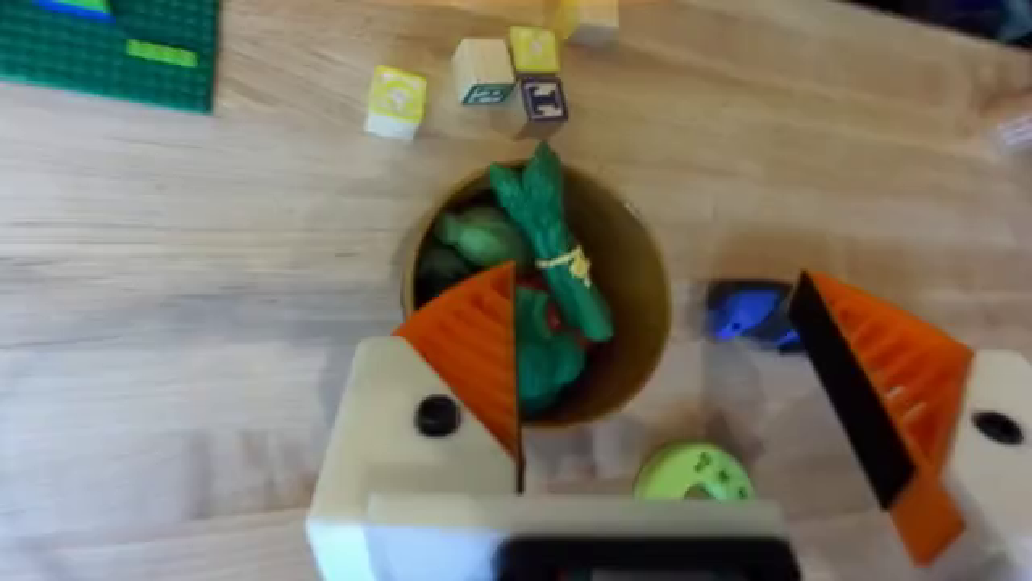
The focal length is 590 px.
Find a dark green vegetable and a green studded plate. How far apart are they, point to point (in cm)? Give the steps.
Dark green vegetable: at (555, 242), depth ≈ 31.6 cm
Green studded plate: at (112, 47), depth ≈ 34.2 cm
Gap across the image ≈ 28.2 cm
Depth gap = 34.2 - 31.6 = 2.6 cm
Straight-line distance = √(gap across the image² + depth gap²) = √(28.2² + 2.6²) = 28.3 cm
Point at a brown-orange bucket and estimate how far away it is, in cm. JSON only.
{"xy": [647, 291], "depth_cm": 33.0}
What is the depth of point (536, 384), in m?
0.287
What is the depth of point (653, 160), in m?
0.470
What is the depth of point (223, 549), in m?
0.317
